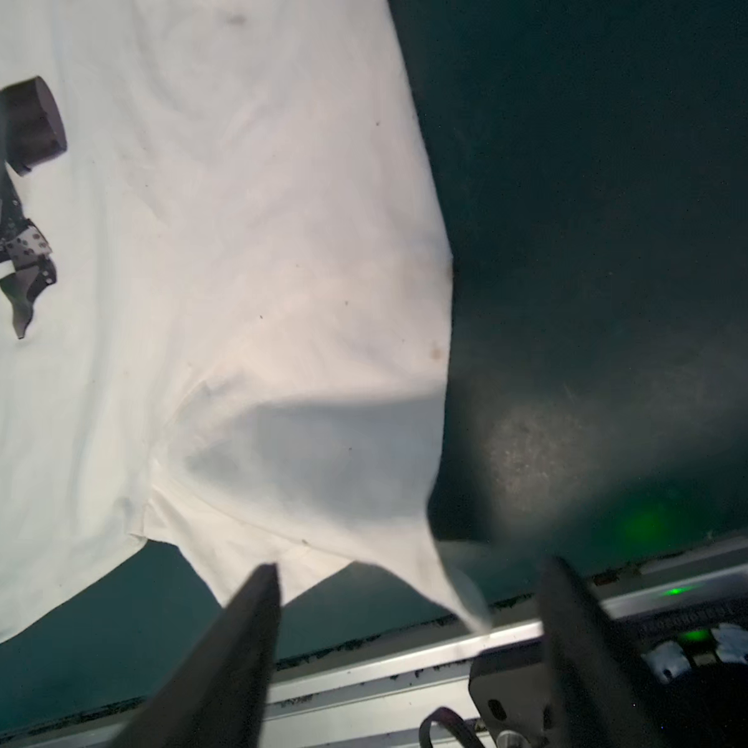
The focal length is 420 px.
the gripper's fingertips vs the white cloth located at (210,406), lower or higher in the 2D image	lower
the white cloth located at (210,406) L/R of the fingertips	left
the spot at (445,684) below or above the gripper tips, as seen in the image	below
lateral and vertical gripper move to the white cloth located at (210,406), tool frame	left by 3.5 in, down by 1.1 in
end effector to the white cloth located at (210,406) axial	4.5 in
